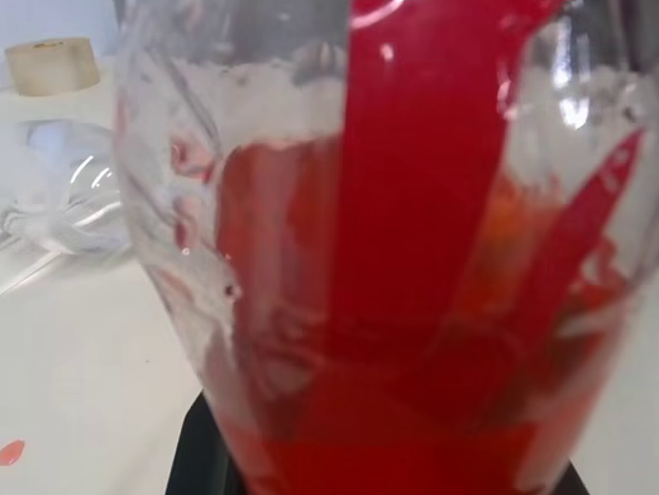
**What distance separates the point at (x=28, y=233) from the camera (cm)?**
28.1 centimetres

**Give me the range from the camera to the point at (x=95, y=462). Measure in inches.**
6.5 inches

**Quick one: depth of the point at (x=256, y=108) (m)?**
0.212 metres

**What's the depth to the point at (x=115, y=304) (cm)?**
24.0 centimetres

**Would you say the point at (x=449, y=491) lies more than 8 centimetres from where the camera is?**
No

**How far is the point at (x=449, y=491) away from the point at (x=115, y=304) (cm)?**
22.1 centimetres

